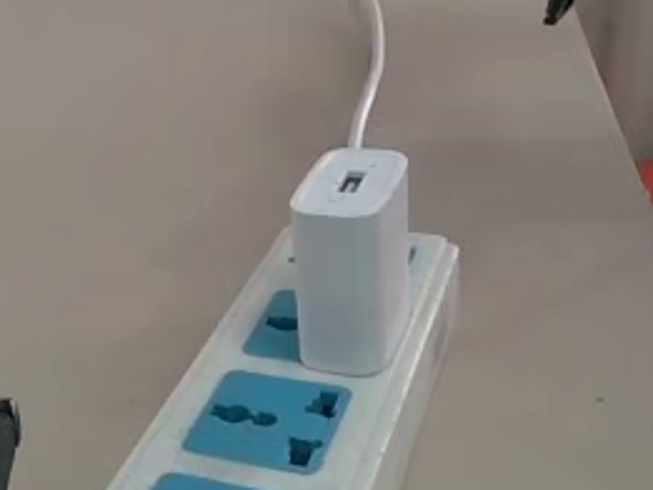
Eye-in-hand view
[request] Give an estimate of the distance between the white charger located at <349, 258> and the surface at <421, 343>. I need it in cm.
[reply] ~4.6 centimetres
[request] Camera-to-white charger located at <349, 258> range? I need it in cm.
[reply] ~23.4 centimetres
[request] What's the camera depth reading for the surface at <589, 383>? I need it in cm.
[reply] ~30.2 centimetres
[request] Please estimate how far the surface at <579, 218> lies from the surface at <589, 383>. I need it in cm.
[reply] ~10.6 centimetres
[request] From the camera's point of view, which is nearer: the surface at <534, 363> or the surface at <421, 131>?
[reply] the surface at <534, 363>
